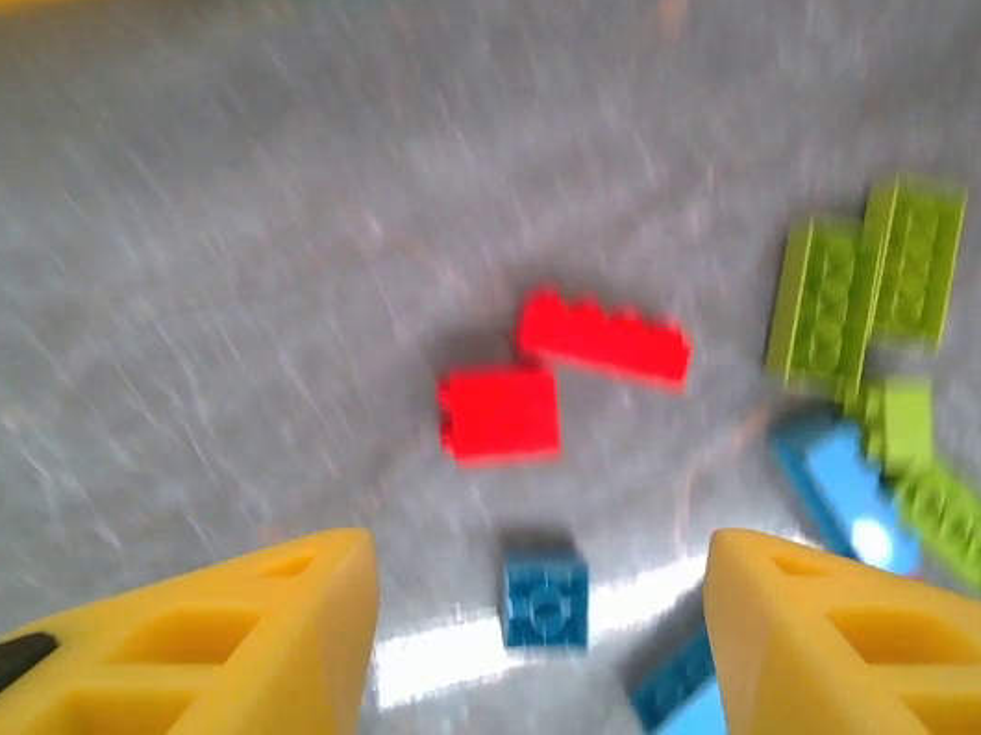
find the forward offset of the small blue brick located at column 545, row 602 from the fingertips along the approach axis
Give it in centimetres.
Around 12.5 cm forward.
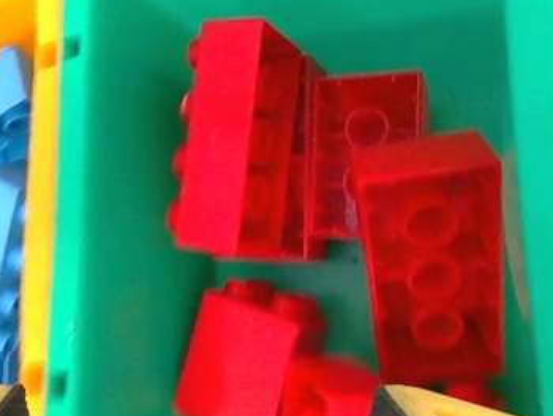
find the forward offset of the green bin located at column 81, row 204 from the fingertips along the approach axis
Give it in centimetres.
Around 7.3 cm forward.
